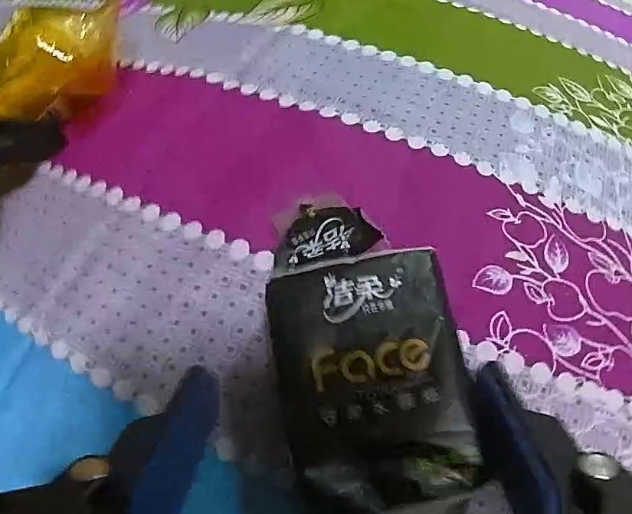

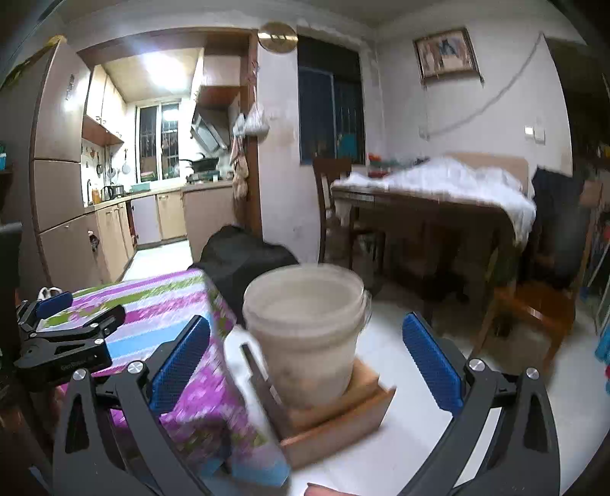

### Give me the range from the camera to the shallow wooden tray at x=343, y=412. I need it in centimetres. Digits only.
48.6

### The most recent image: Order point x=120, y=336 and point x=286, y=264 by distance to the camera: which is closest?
point x=120, y=336

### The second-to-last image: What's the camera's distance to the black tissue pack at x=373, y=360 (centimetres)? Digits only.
9.9

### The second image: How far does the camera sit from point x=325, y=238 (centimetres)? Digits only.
200.7

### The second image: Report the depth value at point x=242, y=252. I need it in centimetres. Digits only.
151.9

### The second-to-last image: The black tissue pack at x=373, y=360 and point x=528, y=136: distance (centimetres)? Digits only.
12.2

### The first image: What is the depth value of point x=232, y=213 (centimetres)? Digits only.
15.2

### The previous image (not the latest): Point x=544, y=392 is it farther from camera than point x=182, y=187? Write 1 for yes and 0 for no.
0

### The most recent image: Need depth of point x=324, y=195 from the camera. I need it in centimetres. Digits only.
193.2

